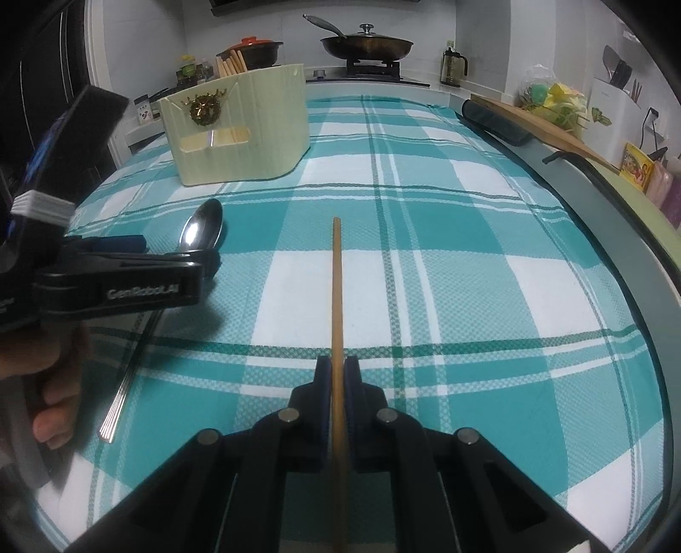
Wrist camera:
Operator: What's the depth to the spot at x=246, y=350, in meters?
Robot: About 0.135 meters.
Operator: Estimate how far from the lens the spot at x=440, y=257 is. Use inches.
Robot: About 6.9 inches.
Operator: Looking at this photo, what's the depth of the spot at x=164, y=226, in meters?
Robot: About 0.219 meters.
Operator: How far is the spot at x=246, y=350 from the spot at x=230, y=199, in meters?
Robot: About 0.175 meters.
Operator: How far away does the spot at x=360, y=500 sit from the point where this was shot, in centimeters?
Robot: About 8.6 centimeters.
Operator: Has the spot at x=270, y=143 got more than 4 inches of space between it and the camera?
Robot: Yep.
